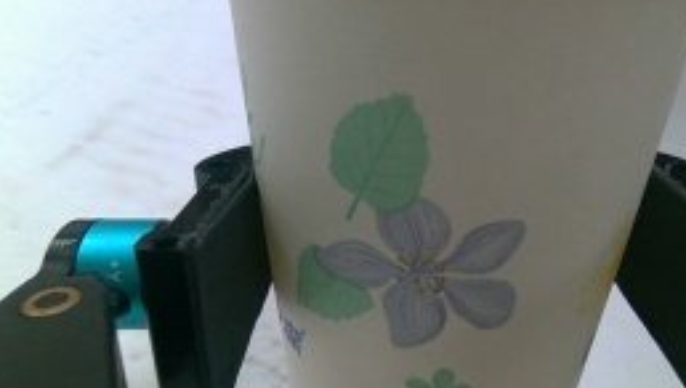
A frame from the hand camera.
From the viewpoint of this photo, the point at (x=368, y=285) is three inches away.
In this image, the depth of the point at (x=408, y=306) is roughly three inches.
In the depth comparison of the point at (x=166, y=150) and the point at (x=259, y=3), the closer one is the point at (x=259, y=3).
